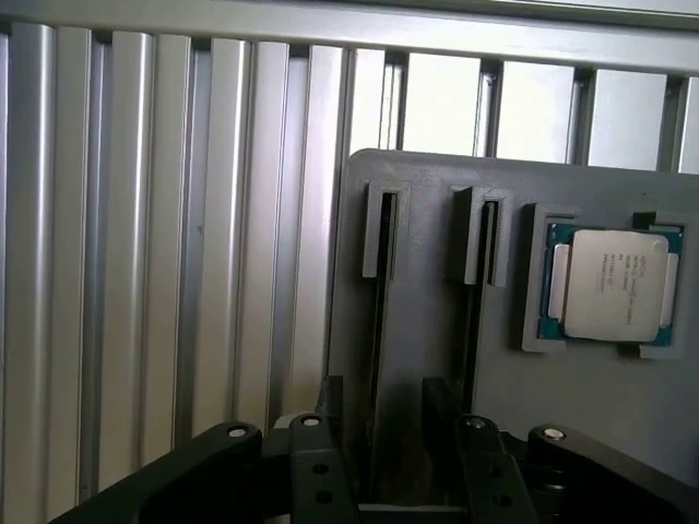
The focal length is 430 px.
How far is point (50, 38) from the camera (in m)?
0.174
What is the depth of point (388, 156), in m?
0.173
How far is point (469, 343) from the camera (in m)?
0.170
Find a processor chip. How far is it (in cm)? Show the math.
Location: (617, 266)
Opposite edges: (609, 340), (622, 231)
Size in the image = sqrt((622 - 609)**2 + (340 - 231)**2) = 110 px
True size ~ 4.2 cm
Distance from the camera = focal length * true size / size in the image = 430 * 4.2 / 110 = 16.4 cm
